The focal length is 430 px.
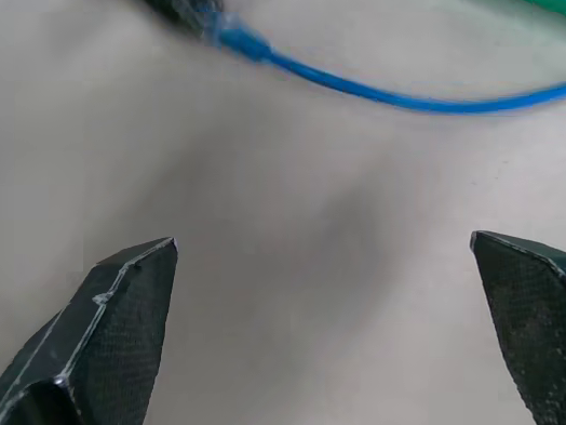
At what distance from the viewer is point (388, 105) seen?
0.172 m

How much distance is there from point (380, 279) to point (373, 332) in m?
0.019

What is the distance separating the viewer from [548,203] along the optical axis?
0.488ft

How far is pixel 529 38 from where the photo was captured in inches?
6.99

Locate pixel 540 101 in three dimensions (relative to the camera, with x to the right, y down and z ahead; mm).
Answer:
(102, -44, 166)

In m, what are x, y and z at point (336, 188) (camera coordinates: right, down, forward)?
(0.020, -0.009, 0.159)

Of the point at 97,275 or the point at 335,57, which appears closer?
the point at 97,275

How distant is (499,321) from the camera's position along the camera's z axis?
0.090 meters

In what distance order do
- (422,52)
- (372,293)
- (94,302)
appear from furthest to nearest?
(422,52)
(372,293)
(94,302)

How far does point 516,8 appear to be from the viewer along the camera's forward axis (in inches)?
7.30

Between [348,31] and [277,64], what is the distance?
3.7 cm

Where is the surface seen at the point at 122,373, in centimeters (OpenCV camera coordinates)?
(-2.6, 2.6, 7.0)

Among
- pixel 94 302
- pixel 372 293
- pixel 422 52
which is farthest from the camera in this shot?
pixel 422 52

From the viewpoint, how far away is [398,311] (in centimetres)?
12.8

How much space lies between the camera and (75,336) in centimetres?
6.2

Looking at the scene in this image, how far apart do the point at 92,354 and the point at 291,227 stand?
9.5cm

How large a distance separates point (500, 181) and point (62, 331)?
0.482ft

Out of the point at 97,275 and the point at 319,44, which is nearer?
the point at 97,275

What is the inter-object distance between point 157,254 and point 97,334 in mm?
28

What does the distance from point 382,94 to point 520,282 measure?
0.111 m

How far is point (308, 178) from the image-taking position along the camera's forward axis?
0.161 metres

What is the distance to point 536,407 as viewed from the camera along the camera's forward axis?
7.6 cm

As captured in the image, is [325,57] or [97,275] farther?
[325,57]
